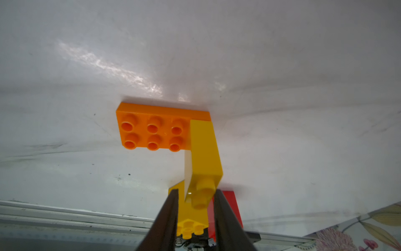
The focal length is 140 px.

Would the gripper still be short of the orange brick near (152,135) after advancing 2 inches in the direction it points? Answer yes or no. no
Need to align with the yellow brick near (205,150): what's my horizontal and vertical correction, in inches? right 0.2 inches, then up 1.5 inches
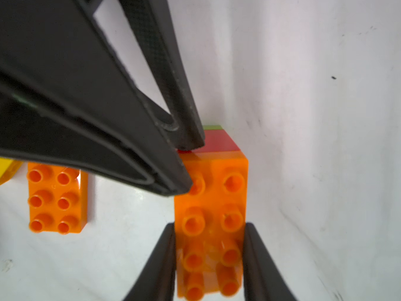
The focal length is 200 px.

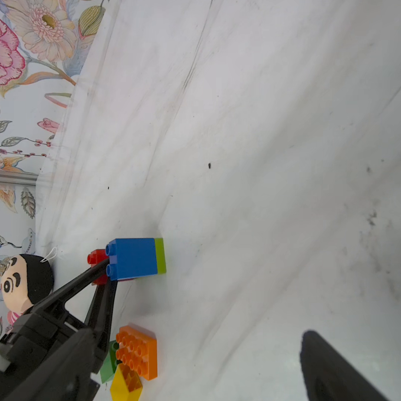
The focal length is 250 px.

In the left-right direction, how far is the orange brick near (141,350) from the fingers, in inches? left 2.1 inches
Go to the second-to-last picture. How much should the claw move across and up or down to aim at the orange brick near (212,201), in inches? right 0.0 inches, then up 1.0 inches
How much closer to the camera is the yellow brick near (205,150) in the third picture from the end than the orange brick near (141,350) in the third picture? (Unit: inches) 6.0 inches
